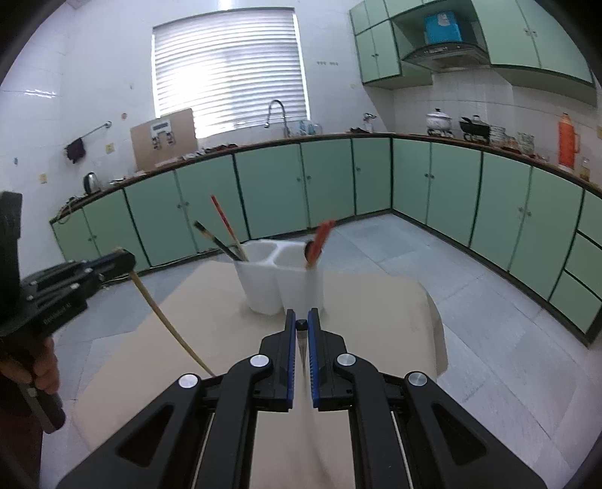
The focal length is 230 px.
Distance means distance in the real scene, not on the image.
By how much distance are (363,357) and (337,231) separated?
1643 mm

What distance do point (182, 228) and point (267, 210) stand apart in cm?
67.3

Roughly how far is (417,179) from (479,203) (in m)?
0.625

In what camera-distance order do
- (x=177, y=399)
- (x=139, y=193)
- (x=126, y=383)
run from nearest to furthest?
(x=177, y=399), (x=126, y=383), (x=139, y=193)

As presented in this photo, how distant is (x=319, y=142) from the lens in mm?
1609

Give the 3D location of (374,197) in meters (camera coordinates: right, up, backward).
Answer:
(0.675, 0.542, -2.017)

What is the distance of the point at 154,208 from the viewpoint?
143.0 centimetres

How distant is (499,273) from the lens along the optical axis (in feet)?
3.641

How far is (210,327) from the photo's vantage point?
0.412 m

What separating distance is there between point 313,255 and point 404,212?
76.77 inches

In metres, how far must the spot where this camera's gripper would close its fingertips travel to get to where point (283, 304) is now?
0.276

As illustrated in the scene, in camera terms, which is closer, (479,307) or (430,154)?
(479,307)

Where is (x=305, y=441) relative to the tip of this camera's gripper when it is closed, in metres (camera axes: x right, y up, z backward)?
(0.004, -0.191, -0.087)

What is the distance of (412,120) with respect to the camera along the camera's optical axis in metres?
2.017

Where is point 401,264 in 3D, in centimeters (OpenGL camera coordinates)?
(64.9, -5.1, -139.6)

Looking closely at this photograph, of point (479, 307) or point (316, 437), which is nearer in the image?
point (316, 437)

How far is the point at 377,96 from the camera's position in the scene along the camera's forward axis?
2073mm

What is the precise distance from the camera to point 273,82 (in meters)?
1.736

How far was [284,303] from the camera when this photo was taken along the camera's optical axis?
0.397 meters

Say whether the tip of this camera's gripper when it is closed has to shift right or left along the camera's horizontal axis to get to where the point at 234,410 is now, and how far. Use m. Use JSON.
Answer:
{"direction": "left", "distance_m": 0.020}

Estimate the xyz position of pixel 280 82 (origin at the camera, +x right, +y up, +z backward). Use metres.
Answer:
(-0.202, 1.662, -1.751)

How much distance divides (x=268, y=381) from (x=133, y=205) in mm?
1830

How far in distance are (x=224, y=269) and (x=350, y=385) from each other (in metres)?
0.574

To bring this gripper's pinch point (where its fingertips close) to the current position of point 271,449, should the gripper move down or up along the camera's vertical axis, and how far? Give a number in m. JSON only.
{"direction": "down", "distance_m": 0.201}

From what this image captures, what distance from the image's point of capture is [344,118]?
6.888ft

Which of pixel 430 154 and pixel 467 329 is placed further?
pixel 430 154

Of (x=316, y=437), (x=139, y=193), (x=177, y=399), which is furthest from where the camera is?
(x=139, y=193)
